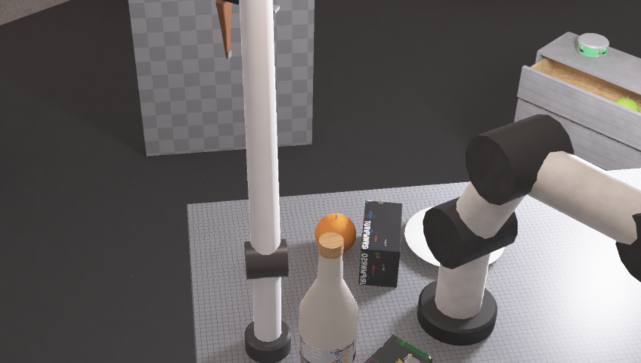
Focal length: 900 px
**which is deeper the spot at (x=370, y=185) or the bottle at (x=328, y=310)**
The spot at (x=370, y=185)

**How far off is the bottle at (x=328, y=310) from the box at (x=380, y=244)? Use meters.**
About 0.3 meters

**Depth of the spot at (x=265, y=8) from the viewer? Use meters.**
About 1.1 meters

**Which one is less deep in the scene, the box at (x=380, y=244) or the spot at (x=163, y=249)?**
The box at (x=380, y=244)

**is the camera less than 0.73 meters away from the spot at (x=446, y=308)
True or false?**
False

